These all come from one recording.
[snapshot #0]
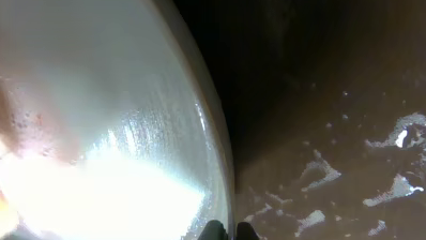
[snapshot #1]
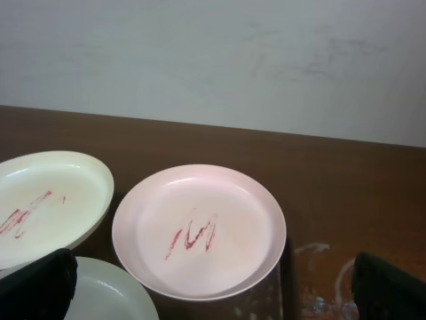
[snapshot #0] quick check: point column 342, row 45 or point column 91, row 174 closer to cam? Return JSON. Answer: {"value": "point column 342, row 45"}
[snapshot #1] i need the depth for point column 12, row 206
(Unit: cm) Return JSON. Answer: {"value_cm": 34.4}
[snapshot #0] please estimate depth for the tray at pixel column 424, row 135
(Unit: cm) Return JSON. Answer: {"value_cm": 7.5}
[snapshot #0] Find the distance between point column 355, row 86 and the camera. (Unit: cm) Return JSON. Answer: {"value_cm": 7.6}
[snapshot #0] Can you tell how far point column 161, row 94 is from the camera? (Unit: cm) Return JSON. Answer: {"value_cm": 9.4}
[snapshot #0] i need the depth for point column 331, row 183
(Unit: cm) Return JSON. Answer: {"value_cm": 9.2}
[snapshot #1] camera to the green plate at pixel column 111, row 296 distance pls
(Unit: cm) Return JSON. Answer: {"value_cm": 26.2}
